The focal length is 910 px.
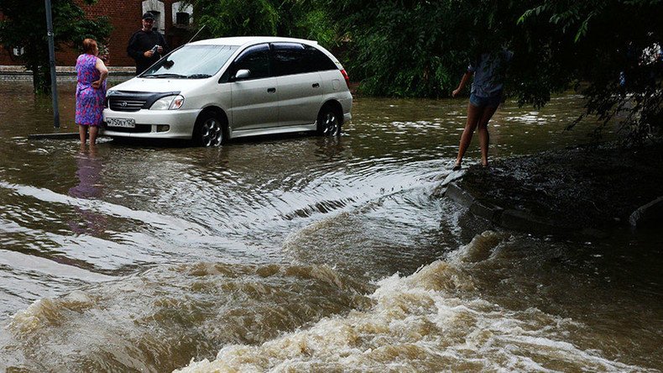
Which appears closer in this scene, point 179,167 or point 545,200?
point 545,200

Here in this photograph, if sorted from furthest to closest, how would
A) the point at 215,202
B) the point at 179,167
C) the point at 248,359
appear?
1. the point at 179,167
2. the point at 215,202
3. the point at 248,359

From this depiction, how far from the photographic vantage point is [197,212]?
8.83m

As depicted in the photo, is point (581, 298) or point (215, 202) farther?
point (215, 202)

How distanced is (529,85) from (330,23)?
2.31 m

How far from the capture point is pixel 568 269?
7.32 metres

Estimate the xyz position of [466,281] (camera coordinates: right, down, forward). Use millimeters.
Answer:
(1000, 707, 6750)

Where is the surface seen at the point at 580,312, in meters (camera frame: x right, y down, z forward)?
(1.68, 0.85, 6.15)

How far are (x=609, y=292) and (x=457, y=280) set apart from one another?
1.11 m

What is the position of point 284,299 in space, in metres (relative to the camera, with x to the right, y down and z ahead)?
(-0.31, 0.75, 6.07)

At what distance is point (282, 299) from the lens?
6.07 metres

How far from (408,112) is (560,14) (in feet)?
46.7

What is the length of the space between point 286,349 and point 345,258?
90.5 inches

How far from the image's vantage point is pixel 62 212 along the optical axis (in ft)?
27.7

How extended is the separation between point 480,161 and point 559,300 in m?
6.05

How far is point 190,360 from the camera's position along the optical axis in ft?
16.4

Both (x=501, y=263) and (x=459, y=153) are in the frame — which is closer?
(x=501, y=263)

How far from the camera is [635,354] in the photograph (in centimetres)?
535

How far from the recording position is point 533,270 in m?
7.25

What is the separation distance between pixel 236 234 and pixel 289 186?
215cm

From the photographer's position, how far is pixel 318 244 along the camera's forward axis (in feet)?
25.9

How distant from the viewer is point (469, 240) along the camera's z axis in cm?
830

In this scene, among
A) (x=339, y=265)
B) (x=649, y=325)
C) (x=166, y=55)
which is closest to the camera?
(x=649, y=325)
